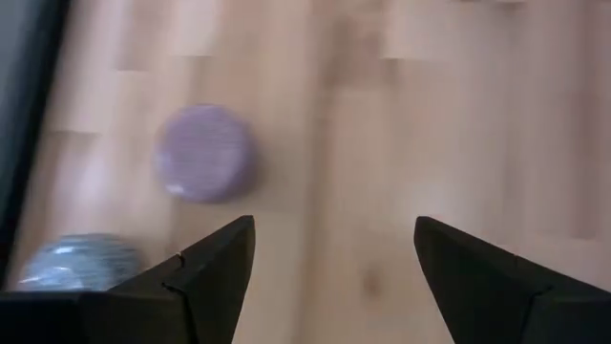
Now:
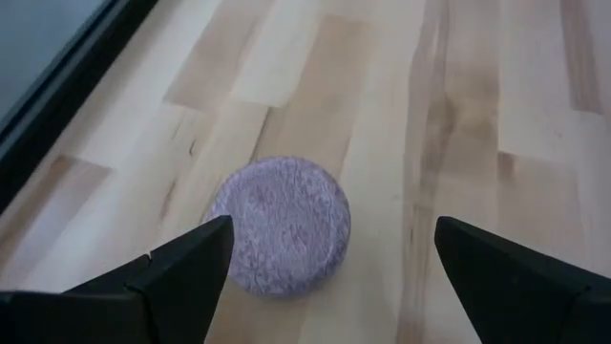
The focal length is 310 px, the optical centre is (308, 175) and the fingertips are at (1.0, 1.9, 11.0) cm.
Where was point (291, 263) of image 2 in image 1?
[207, 179]
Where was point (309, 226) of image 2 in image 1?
[217, 154]
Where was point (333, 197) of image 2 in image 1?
[231, 129]
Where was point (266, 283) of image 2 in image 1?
[192, 194]
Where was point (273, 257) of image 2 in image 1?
[195, 177]
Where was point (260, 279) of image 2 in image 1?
[187, 192]
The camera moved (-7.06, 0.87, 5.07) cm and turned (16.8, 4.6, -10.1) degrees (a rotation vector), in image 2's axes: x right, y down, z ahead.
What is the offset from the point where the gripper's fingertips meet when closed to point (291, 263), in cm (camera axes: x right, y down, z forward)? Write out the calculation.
In image 1: (207, 179)
Lens distortion: small
Corrected for the turn = (207, 179) rotated by (-16.8, -4.6, 10.1) degrees = (166, 252)
Shift in x = 166 - 291 = -125 px
Pixels from centre = 166 - 308 = -142 px
Depth = (focal length * move right - pixels from centre * move ahead) / shift = (310 * (-7.06) - (-142) * 5.07) / (-125) = (-2188.6 - (-719.94)) / (-125) = -1468.66 / (-125) = 11.7 cm
Right of the camera = (x - centre x) * depth / focal length = (291 - 308) * 11.7 / 310 = -0.6 cm
Down from the camera = (y - centre y) * depth / focal length = (263 - 175) * 11.7 / 310 = 3.3 cm
Offset = (right, down, depth) - fingertips = (-0.6, 3.3, 11.7) - (1.0, 1.9, 11.0) = (-1.6, 1.4, 0.7) cm
Is that point where the fingertips would close? maybe
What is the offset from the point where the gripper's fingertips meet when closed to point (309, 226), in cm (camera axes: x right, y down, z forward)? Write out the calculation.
In image 1: (217, 154)
Lens distortion: small
Corrected for the turn = (217, 154) rotated by (-16.8, -4.6, 10.1) degrees = (185, 227)
Shift in x = 185 - 309 = -124 px
Pixels from centre = 185 - 308 = -123 px
Depth = (focal length * move right - pixels from centre * move ahead) / shift = (310 * (-7.06) - (-123) * 5.07) / (-124) = (-2188.6 - (-623.61)) / (-124) = -1564.99 / (-124) = 12.6 cm
Right of the camera = (x - centre x) * depth / focal length = (309 - 308) * 12.6 / 310 = 0.0 cm
Down from the camera = (y - centre y) * depth / focal length = (226 - 175) * 12.6 / 310 = 2.1 cm
Offset = (right, down, depth) - fingertips = (0.0, 2.1, 12.6) - (1.0, 1.9, 11.0) = (-1.0, 0.2, 1.6) cm
Is that point where the fingertips would close? no
